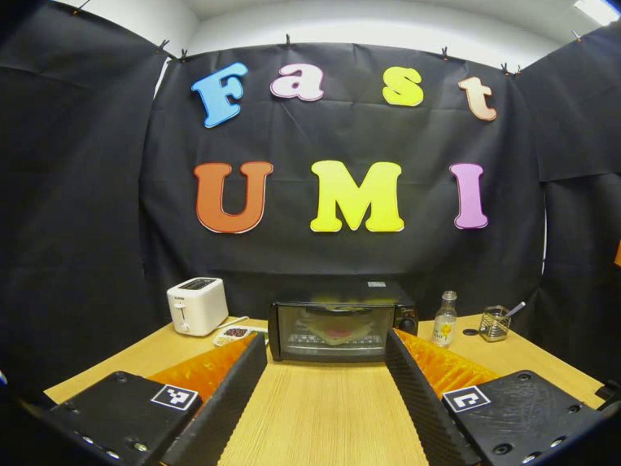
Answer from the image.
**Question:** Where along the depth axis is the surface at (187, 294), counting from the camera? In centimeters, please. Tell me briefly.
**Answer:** The surface at (187, 294) is at a depth of 65.6 cm.

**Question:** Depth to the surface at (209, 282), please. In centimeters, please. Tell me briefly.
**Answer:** The surface at (209, 282) is at a depth of 80.5 cm.

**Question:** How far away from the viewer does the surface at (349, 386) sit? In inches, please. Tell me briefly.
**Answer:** The z-distance from the camera to the surface at (349, 386) is 19.1 in.

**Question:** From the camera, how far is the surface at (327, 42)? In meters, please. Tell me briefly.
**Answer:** The surface at (327, 42) lies at roughly 0.869 m from the camera.

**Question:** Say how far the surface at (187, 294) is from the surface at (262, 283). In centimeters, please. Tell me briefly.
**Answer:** The estimated distance from the surface at (262, 283) to the surface at (187, 294) is 31.5 cm.

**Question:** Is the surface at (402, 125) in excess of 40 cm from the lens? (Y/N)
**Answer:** Y.

